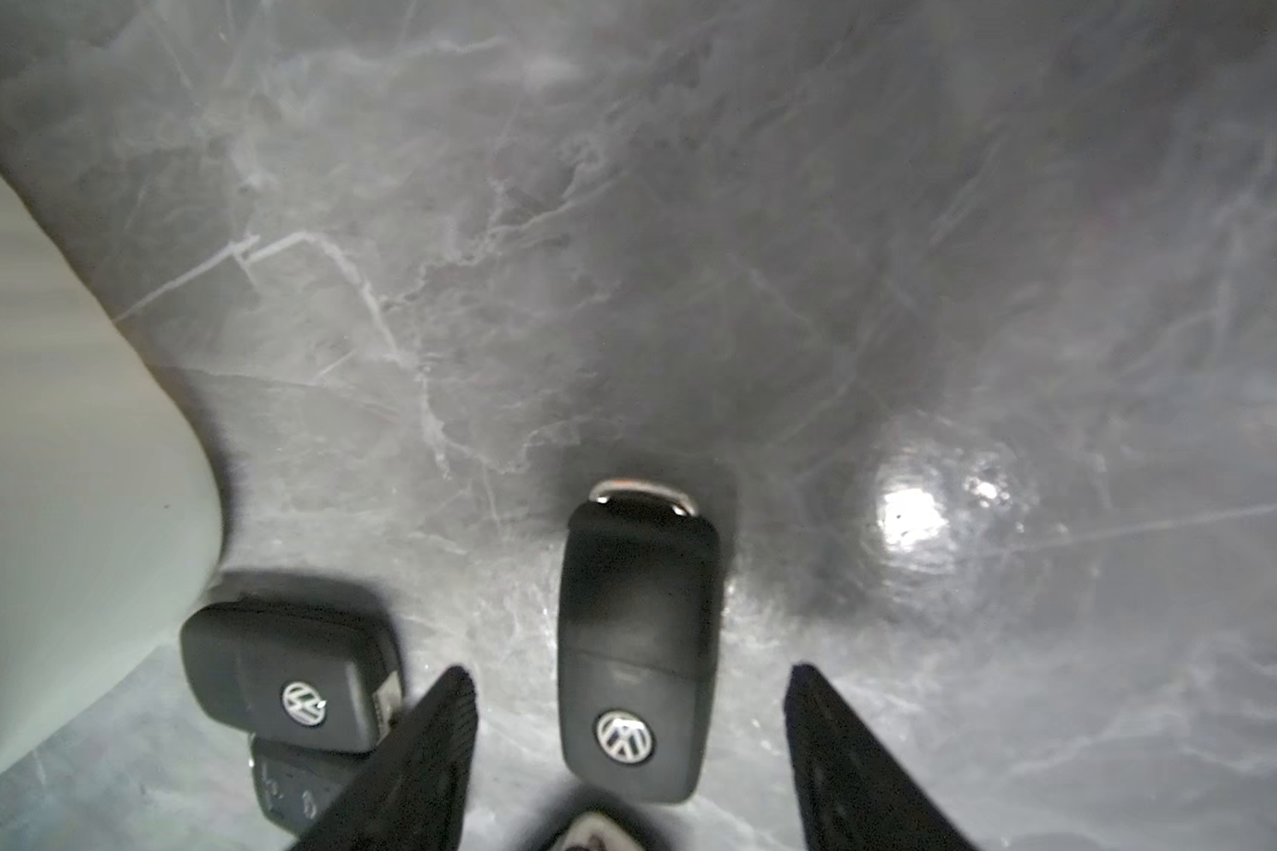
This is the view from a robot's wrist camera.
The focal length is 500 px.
With zero at the image's left edge, would a horizontal ruler reading at the black badged fob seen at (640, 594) exceed one at the black car key seen at (295, 675)? Answer: Yes.
A tray lid slides in from the camera's right side. Which is hidden first: the black car key seen at (295, 675) or the black badged fob? Answer: The black badged fob.
